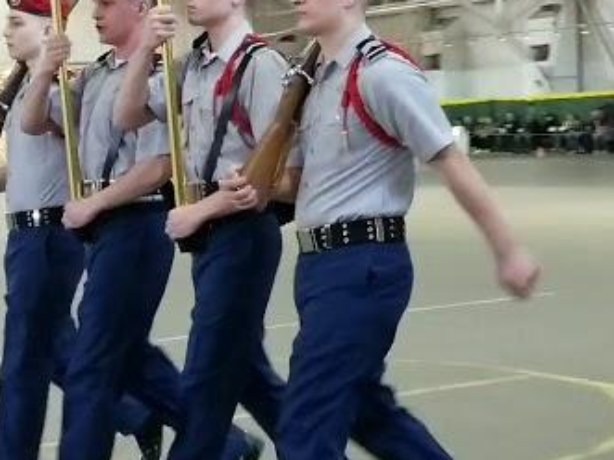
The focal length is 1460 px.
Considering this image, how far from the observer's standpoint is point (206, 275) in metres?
4.85

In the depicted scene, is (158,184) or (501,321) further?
(501,321)

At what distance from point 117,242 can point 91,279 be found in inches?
6.8

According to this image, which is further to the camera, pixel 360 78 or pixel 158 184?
pixel 158 184

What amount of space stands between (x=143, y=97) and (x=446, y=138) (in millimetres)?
1250

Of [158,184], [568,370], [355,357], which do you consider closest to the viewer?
[355,357]

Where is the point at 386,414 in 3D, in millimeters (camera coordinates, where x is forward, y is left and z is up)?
(4744, -260, -602)

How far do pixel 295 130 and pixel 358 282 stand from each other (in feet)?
1.91

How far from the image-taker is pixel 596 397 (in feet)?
25.8

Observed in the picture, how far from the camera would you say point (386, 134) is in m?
4.46

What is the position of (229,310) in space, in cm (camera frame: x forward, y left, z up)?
(483, 26, -27)

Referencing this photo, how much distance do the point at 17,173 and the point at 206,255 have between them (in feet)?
4.45

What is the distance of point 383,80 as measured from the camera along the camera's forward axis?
438 cm

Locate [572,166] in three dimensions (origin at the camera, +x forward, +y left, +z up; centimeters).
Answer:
(3469, -630, 152)

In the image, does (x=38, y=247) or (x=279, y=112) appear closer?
(x=279, y=112)

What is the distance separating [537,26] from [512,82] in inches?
77.9

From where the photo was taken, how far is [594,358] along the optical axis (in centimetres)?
905

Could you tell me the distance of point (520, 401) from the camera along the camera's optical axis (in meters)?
7.86

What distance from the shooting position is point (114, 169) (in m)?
5.51

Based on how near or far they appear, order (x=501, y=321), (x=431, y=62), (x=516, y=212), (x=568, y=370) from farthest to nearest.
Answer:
1. (x=431, y=62)
2. (x=516, y=212)
3. (x=501, y=321)
4. (x=568, y=370)

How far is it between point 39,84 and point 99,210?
604mm

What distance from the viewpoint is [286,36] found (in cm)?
614

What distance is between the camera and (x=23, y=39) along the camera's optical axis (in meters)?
5.96
